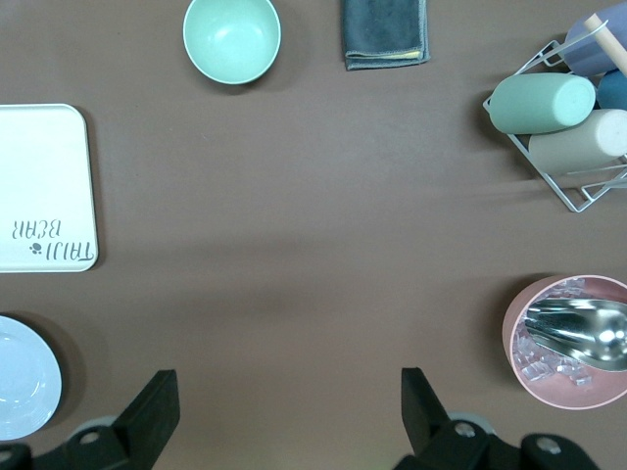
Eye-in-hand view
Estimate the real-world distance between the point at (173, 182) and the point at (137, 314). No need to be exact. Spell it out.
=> nine inches
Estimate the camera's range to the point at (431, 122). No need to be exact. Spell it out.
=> twenty-three inches
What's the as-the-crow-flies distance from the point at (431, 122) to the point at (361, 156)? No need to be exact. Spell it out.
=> five inches
